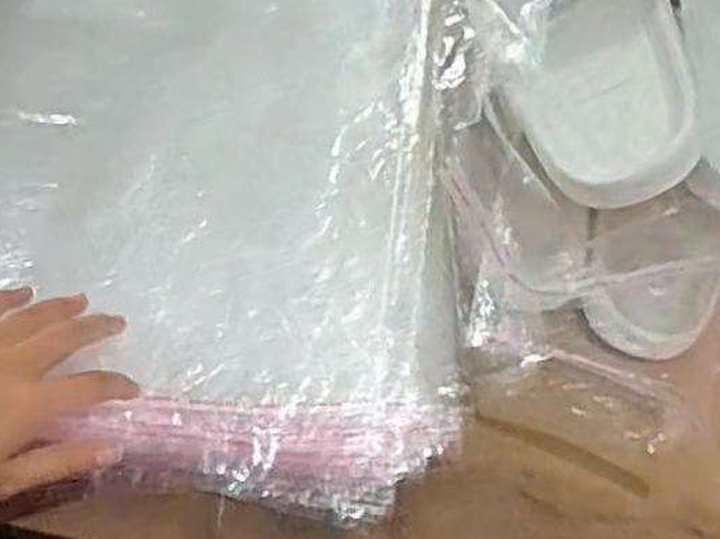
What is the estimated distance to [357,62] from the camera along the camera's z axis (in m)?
0.58

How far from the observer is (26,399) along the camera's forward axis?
385 mm

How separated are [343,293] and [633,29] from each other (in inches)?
8.52

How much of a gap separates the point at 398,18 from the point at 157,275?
0.25 metres

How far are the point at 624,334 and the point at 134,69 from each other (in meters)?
0.37

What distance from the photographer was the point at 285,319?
49.0 centimetres

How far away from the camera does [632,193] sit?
468 mm

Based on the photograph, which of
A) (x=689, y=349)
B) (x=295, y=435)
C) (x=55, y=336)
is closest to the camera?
(x=55, y=336)

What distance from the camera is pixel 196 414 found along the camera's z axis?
1.512 feet

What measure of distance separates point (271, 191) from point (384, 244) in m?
0.09

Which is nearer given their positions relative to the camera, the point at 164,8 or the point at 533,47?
the point at 533,47

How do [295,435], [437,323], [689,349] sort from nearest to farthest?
[295,435] → [437,323] → [689,349]

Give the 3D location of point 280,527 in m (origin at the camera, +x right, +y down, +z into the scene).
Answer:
(-0.048, 0.156, 0.483)

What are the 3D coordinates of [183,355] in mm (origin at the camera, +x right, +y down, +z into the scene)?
(-104, 51, 477)

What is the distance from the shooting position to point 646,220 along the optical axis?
47.4 centimetres

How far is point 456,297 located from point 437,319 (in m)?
0.02

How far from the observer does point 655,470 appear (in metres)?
0.52

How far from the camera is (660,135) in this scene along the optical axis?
1.522 feet

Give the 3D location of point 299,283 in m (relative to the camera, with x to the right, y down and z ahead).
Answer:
(-0.037, 0.010, 0.502)

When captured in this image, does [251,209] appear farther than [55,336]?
Yes

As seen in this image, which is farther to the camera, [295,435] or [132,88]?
[132,88]

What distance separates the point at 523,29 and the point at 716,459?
0.29m

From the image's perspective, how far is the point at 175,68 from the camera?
0.58 m
